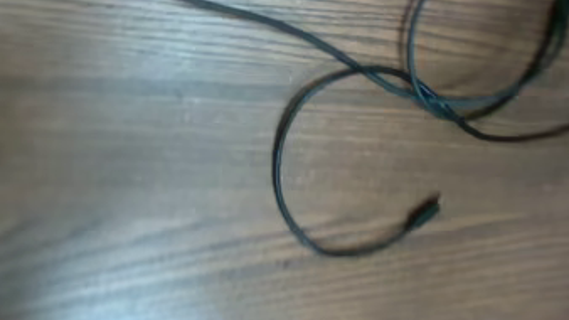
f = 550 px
From the lens, point column 393, row 41 is about 39 centimeters away.
The camera depth at point column 542, row 176 is 45 centimeters.
From where the picture was taken, point column 421, row 256 is about 44 centimeters away.
Measured in 3D, the distance from point column 542, row 176 to point column 566, row 32 is 10 centimeters.
